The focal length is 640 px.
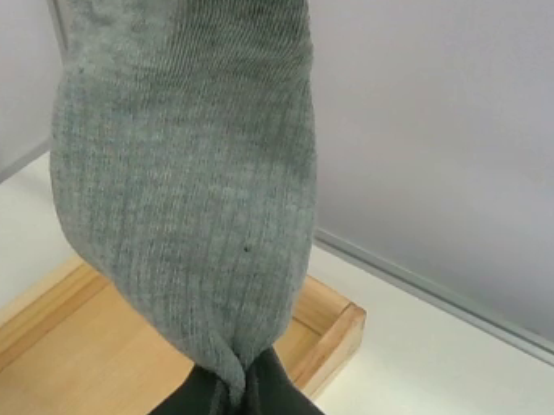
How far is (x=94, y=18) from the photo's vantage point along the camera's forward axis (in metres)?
0.111

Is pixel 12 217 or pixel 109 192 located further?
pixel 12 217

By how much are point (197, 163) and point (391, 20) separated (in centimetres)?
43.7

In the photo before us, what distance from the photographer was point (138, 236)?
0.379ft

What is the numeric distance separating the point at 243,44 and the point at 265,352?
2.47 inches

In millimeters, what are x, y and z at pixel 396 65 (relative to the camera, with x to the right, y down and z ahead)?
(97, -115, 537)

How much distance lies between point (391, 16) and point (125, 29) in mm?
439

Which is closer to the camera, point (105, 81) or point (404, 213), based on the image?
point (105, 81)

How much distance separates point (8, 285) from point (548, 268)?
0.495 metres

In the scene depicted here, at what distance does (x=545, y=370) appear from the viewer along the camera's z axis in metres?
0.532

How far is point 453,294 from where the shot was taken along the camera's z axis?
0.622m

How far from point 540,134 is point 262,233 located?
1.415ft

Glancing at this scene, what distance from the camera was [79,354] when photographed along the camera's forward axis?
531 millimetres

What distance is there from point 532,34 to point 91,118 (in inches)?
16.48

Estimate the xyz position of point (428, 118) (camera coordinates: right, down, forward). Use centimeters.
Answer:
(12.6, -7.3, 54.7)

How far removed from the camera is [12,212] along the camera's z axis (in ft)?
2.183

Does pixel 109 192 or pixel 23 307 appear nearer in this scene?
pixel 109 192

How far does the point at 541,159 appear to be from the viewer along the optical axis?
0.507m

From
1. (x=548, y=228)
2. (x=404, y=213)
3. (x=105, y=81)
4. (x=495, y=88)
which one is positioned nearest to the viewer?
(x=105, y=81)

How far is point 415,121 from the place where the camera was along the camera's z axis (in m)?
0.556

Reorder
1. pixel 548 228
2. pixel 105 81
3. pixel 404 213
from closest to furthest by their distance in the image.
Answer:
pixel 105 81, pixel 548 228, pixel 404 213

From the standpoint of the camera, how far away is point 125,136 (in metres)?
0.113

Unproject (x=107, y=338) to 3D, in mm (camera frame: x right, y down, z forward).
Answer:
(-149, 115, 543)
